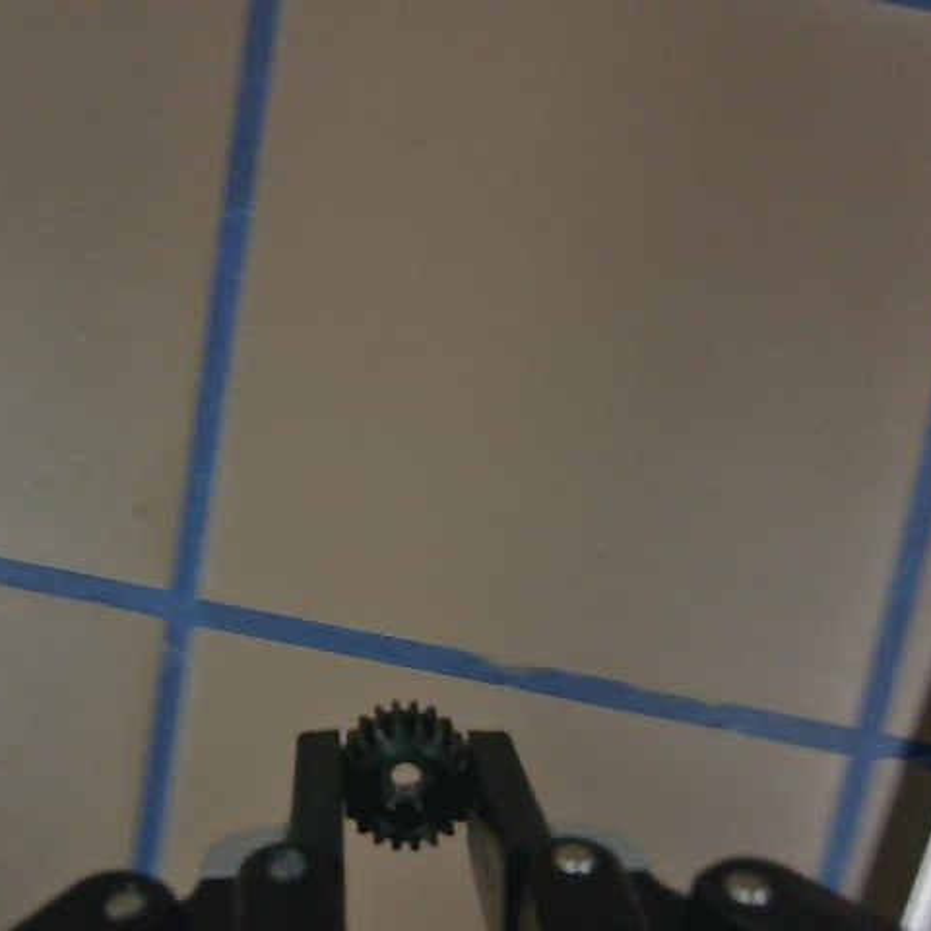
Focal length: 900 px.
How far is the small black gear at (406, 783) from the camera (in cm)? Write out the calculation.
True size ~ 2.2 cm
Edges: (402, 708), (410, 845)
Size in the image = sqrt((410 - 402)**2 + (845 - 708)**2) = 137 px
Distance = focal length * true size / size in the image = 900 * 2.2 / 137 = 14.5 cm
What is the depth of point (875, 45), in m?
0.276
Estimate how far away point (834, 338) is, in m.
0.291
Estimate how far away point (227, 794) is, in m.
0.330
